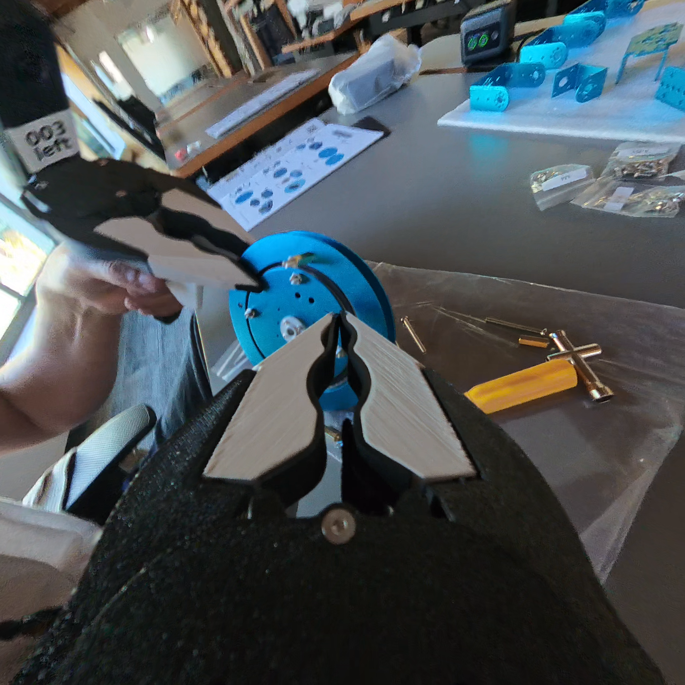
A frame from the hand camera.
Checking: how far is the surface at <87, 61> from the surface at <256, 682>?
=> About 7.53 metres.
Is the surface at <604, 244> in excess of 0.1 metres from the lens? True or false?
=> True.
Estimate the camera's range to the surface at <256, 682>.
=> About 0.04 metres.
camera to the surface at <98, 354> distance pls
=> About 0.30 metres.
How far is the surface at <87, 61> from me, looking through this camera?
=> About 4.55 metres.
